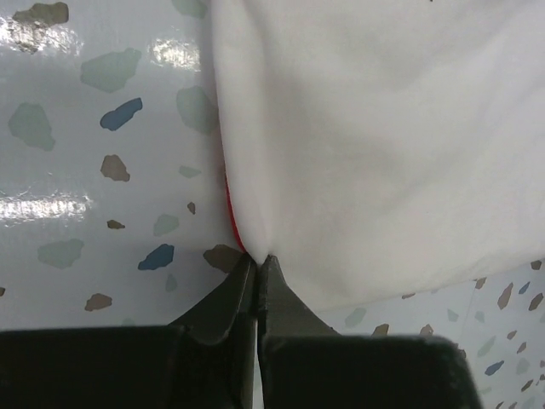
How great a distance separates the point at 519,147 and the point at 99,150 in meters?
0.202

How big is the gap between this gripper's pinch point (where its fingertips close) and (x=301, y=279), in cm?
2.3

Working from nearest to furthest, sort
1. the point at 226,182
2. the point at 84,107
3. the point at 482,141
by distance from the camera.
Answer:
the point at 84,107, the point at 226,182, the point at 482,141

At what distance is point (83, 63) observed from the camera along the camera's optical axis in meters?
0.108

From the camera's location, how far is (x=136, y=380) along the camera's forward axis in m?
0.030

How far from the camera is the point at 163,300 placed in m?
0.143

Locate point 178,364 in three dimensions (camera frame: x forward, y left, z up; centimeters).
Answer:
(3.7, 1.1, -1.8)

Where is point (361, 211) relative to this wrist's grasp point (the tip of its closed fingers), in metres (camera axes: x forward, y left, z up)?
(0.008, -0.047, 0.022)

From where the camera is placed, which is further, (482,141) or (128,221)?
(482,141)

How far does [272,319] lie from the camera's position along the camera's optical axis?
0.258 ft

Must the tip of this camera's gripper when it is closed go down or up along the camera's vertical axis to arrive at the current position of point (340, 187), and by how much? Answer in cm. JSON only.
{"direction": "up", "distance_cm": 3.3}

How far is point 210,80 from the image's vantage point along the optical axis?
12.3 centimetres

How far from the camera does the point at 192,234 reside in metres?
0.139

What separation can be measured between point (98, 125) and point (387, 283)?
0.147m

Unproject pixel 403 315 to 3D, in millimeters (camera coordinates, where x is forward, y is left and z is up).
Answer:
(200, -76, -66)

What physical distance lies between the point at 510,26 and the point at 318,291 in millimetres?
155

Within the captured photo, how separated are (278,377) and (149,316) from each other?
0.423ft

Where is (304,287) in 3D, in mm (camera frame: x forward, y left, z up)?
(158, -13, -38)

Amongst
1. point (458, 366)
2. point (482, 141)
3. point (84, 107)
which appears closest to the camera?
point (458, 366)

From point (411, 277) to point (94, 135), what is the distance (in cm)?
15.8

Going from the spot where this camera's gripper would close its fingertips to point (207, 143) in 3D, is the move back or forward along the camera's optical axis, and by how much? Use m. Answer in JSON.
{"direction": "back", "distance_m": 0.018}

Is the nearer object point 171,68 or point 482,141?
point 171,68

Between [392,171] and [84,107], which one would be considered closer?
[84,107]

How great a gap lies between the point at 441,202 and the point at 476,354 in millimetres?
148

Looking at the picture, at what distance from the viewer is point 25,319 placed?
125 mm

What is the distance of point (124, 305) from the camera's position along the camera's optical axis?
0.138 meters

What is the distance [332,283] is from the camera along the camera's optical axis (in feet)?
0.529
